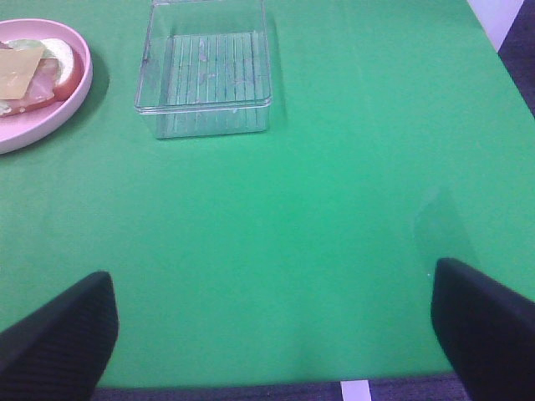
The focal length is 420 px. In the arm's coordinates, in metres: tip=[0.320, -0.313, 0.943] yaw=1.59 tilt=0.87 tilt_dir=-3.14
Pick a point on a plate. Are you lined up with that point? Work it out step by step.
Plate: at (25, 129)
Going straight down, the gripper lands at: (255, 371)
Error right in the picture ≈ -0.240 m
Error up in the picture ≈ 0.239 m
Picture right, in the arm's axes = (cos(yaw), sin(yaw)) = (cos(1.59), sin(1.59)) = (-0.019, 1.000)
Picture up, in the arm's axes = (-sin(yaw), cos(yaw)) = (-1.000, -0.019)
Move = error right * picture right + error up * picture up = -0.240 * (-0.019, 1.000) + 0.239 * (-1.000, -0.019) = (-0.234, -0.245) m
Target = tip + move = (0.320, -0.313) + (-0.234, -0.245) = (0.086, -0.558) m
Distance to move = sqrt((-0.234)^2 + (-0.245)^2) = 0.339 m
Lined up (within 0.02 m)? 0.339 >= 0.02, so no
